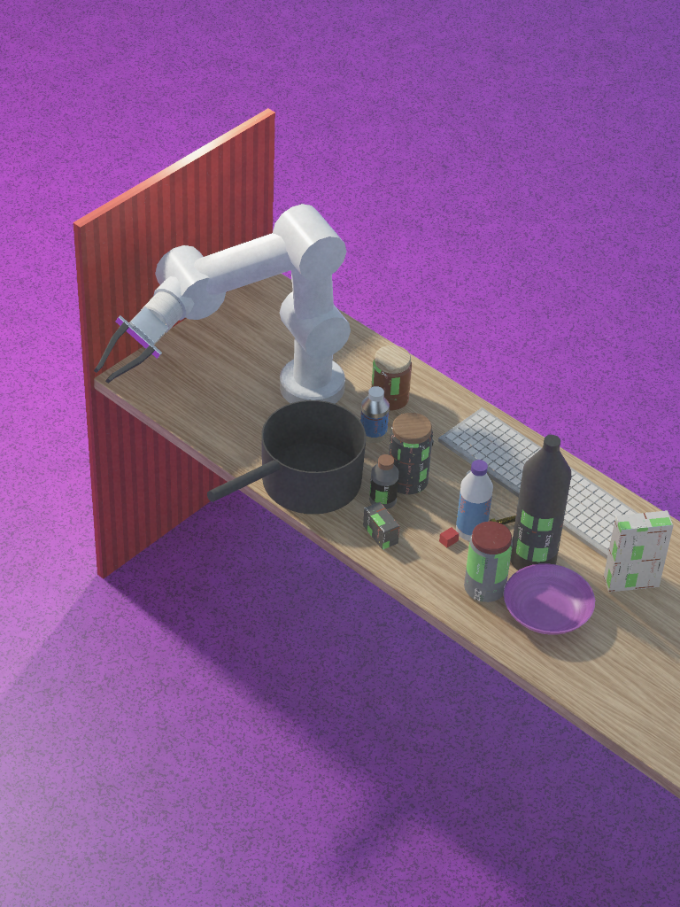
what's the real distance the jar near 488,562 to the keyboard near 506,469
(A) 71 centimetres
(B) 143 centimetres
(C) 18 centimetres
(D) 36 centimetres
D
what is distance of the keyboard near 506,469 to the camera
(A) 161 centimetres
(B) 386 centimetres
(C) 249 centimetres
B
Which one is more in the foreground, the point at 400,331 or the pot near 307,458?
(A) the point at 400,331
(B) the pot near 307,458
B
